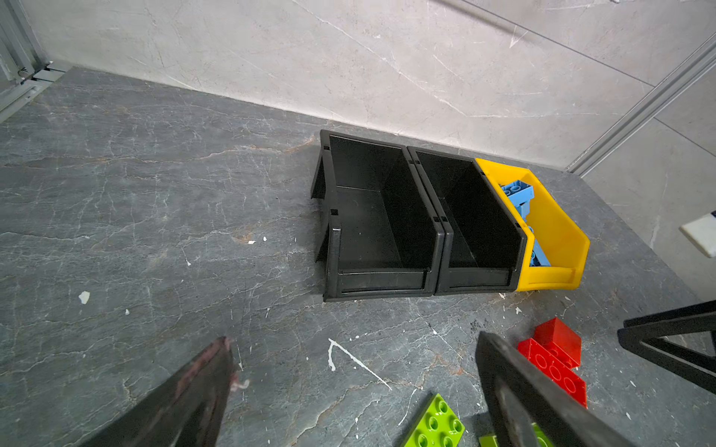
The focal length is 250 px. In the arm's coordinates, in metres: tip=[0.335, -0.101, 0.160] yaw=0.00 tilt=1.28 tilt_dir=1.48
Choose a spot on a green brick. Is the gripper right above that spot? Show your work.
Green brick: pixel (438, 429)
Where the gripper would land: (302, 424)
Error right in the image ~ 0.111 m
Error up in the image ~ -0.002 m
Image right, in the arm's axes = (cos(yaw), sin(yaw)) = (cos(0.00), sin(0.00)) = (1.000, 0.000)
Image up, in the arm's axes = (-sin(yaw), cos(yaw)) = (0.000, 1.000)
Move = error right * image right + error up * image up = 0.111 * (1.000, 0.000) + (-0.002) * (0.000, 1.000) = (0.111, -0.002) m
Goal = tip + move = (0.335, -0.101) + (0.111, -0.002) = (0.446, -0.103) m
Distance to move = sqrt(0.111**2 + (-0.002)**2) = 0.111 m
Lined up (within 0.02 m)? 0.111 >= 0.02, so no
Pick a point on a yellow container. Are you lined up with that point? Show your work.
Yellow container: pixel (563, 239)
Where the gripper would land: (302, 424)
Error right in the image ~ 0.340 m
Error up in the image ~ 0.198 m
Image right, in the arm's axes = (cos(yaw), sin(yaw)) = (cos(0.00), sin(0.00)) = (1.000, 0.000)
Image up, in the arm's axes = (-sin(yaw), cos(yaw)) = (0.000, 1.000)
Move = error right * image right + error up * image up = 0.340 * (1.000, 0.000) + 0.198 * (0.000, 1.000) = (0.340, 0.198) m
Goal = tip + move = (0.335, -0.101) + (0.340, 0.198) = (0.675, 0.097) m
Distance to move = sqrt(0.340**2 + 0.198**2) = 0.393 m
Lined up (within 0.02 m)? 0.393 >= 0.02, so no
